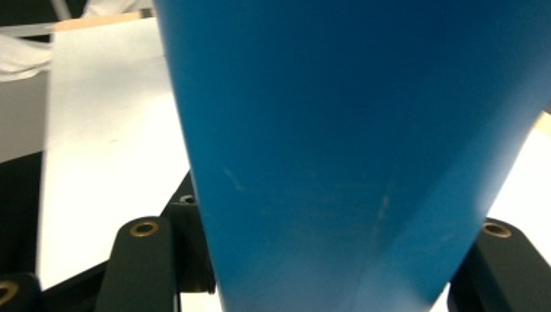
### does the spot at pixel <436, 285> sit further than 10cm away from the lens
no

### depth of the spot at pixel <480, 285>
approx. 6.4cm

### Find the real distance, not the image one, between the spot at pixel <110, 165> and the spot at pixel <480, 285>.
approx. 29.7cm

